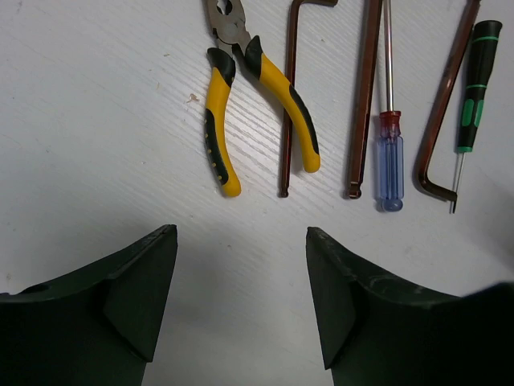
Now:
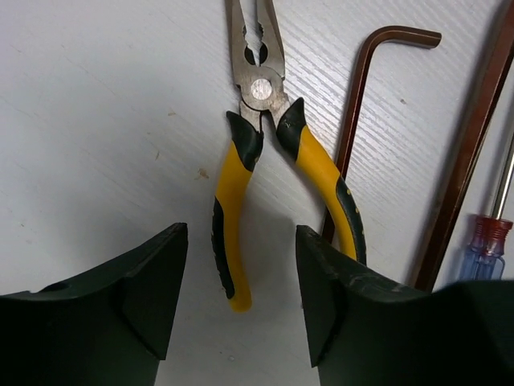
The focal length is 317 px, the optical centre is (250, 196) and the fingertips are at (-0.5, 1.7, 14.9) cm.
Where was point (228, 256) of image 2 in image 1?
[220, 150]
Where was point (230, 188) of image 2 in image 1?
[217, 99]
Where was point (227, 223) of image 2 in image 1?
[217, 126]
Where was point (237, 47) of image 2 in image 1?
[211, 4]
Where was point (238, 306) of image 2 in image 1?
[231, 190]
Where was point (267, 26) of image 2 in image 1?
out of view
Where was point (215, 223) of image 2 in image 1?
[208, 127]
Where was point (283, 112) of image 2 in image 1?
[248, 43]
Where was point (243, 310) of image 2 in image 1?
[235, 195]
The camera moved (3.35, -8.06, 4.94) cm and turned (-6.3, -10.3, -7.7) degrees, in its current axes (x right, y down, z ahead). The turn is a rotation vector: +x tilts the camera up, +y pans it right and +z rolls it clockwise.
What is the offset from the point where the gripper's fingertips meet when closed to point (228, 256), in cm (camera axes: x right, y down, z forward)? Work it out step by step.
Match in image 1: (220, 150)
Lens distortion: small
Without the rotation = (220, 150) rotated by (6.3, 10.3, 7.7) degrees = (286, 114)
Shift in y = 114 - 256 = -142 px
Pixels from centre = 114 - 196 = -82 px
Depth = (focal length · move down - pixels from centre · move ahead) / shift = (317 · (-8.06) - (-82) · 4.94) / (-142) = (-2555.02 - (-405.08)) / (-142) = -2149.94 / (-142) = 15.1 cm
Right of the camera = (x - centre x) · depth / focal length = (228 - 250) · 15.1 / 317 = -1.0 cm
Down from the camera = (y - centre y) · depth / focal length = (256 - 196) · 15.1 / 317 = 2.9 cm
Offset = (right, down, depth) - fingertips = (-1.0, 2.9, 15.1) - (-0.5, 1.7, 14.9) = (-0.5, 1.2, 0.2) cm
Between the fingers? yes
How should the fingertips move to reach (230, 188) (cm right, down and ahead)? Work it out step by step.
Match in image 1: (217, 99)
Lens distortion: small
Without the rotation = (217, 99) rotated by (6.3, 10.3, 7.7) degrees = (290, 59)
Shift in y = 59 - 188 = -129 px
Pixels from centre = 59 - 196 = -137 px
Depth = (focal length · move down - pixels from centre · move ahead) / shift = (317 · (-8.06) - (-137) · 4.94) / (-129) = (-2555.02 - (-676.78)) / (-129) = -1878.24 / (-129) = 14.6 cm
Right of the camera = (x - centre x) · depth / focal length = (230 - 250) · 14.6 / 317 = -0.9 cm
Down from the camera = (y - centre y) · depth / focal length = (188 - 196) · 14.6 / 317 = -0.4 cm
Offset = (right, down, depth) - fingertips = (-0.9, -0.4, 14.6) - (-0.5, 1.7, 14.9) = (-0.4, -2.1, -0.3) cm
Between the fingers? maybe
